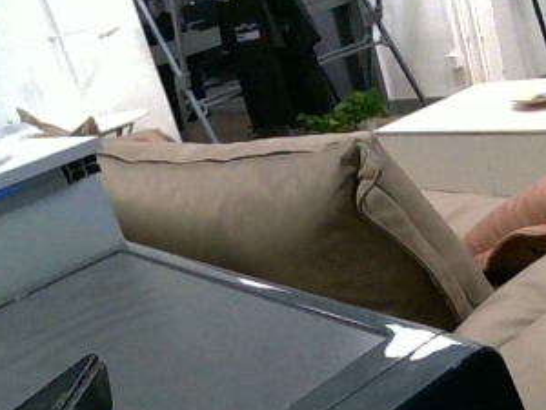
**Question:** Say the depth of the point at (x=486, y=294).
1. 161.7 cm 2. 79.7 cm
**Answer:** 2

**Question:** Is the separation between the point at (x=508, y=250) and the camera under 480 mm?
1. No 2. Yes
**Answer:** 1

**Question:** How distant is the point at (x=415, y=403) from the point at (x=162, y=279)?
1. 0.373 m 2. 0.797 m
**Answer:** 1

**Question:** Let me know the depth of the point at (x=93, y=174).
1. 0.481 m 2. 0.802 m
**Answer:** 2

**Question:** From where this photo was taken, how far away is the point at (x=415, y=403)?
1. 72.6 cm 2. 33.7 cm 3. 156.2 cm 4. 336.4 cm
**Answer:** 2

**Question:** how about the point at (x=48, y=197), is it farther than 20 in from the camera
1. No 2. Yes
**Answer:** 2

